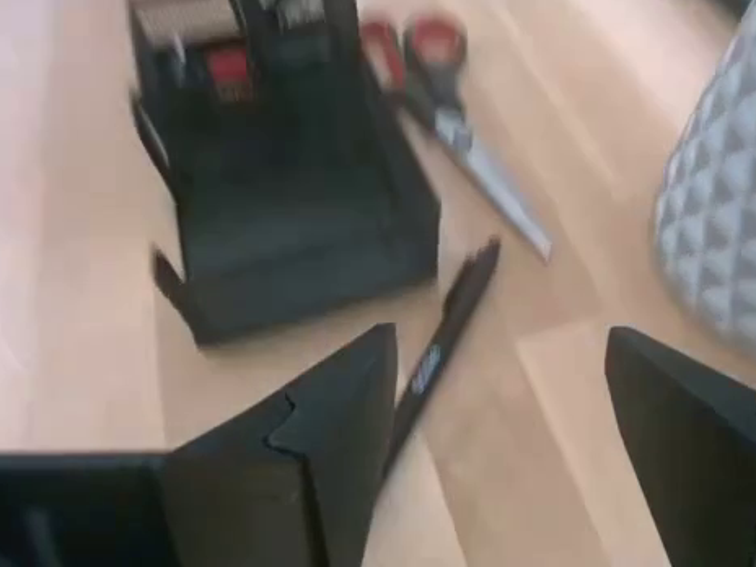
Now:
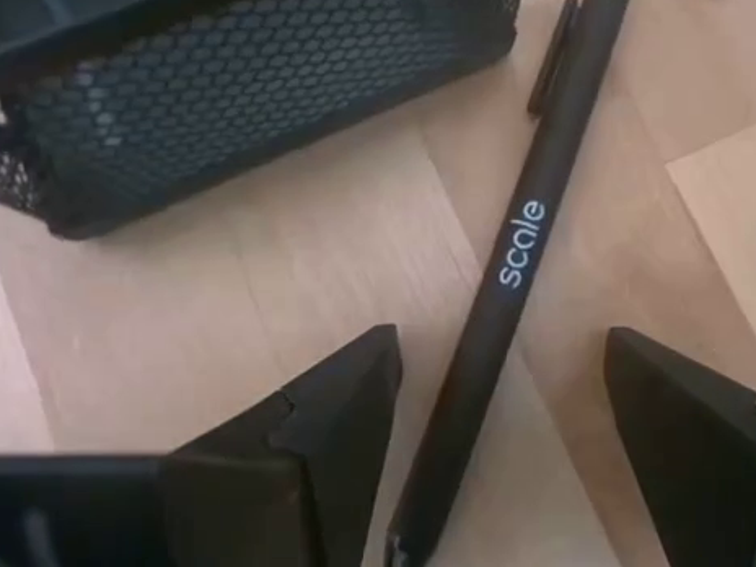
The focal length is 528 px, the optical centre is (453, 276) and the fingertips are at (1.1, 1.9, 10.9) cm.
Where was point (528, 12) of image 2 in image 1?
[445, 257]
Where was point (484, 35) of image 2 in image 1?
[422, 259]
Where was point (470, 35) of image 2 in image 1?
[415, 259]
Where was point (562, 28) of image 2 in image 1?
[463, 270]
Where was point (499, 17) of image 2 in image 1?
[430, 251]
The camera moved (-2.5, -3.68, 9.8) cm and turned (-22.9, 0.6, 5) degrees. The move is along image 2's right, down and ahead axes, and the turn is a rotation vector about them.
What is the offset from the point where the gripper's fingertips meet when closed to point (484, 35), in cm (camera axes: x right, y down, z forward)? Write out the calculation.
In image 1: (422, 259)
Lens distortion: small
Corrected for the turn = (422, 259) rotated by (22.9, -0.6, -5) degrees = (402, 36)
Shift in x = 402 - 484 = -82 px
Pixels from centre = 402 - 453 = -51 px
Depth = (focal length * move right - pixels from centre * move ahead) / shift = (528 * (-2.5) - (-51) * 9.8) / (-82) = (-1320 - (-499.8)) / (-82) = -820.2 / (-82) = 10.0 cm
Right of the camera = (x - centre x) * depth / focal length = (484 - 453) * 10.0 / 528 = 0.6 cm
Down from the camera = (y - centre y) * depth / focal length = (35 - 276) * 10.0 / 528 = -4.6 cm
Offset = (right, down, depth) - fingertips = (0.6, -4.6, 10.0) - (1.1, 1.9, 10.9) = (-0.5, -6.5, -0.9) cm
Would closing now pinch that exact spot? no
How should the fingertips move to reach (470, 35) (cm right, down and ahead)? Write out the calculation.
In image 1: (415, 259)
Lens distortion: small
Corrected for the turn = (415, 259) rotated by (22.9, -0.6, -5) degrees = (394, 37)
Shift in x = 394 - 470 = -76 px
Pixels from centre = 394 - 453 = -59 px
Depth = (focal length * move right - pixels from centre * move ahead) / shift = (528 * (-2.5) - (-59) * 9.8) / (-76) = (-1320 - (-578.2)) / (-76) = -741.8 / (-76) = 9.8 cm
Right of the camera = (x - centre x) * depth / focal length = (470 - 453) * 9.8 / 528 = 0.3 cm
Down from the camera = (y - centre y) * depth / focal length = (35 - 276) * 9.8 / 528 = -4.5 cm
Offset = (right, down, depth) - fingertips = (0.3, -4.5, 9.8) - (1.1, 1.9, 10.9) = (-0.8, -6.4, -1.1) cm
Would closing now pinch that exact spot? no
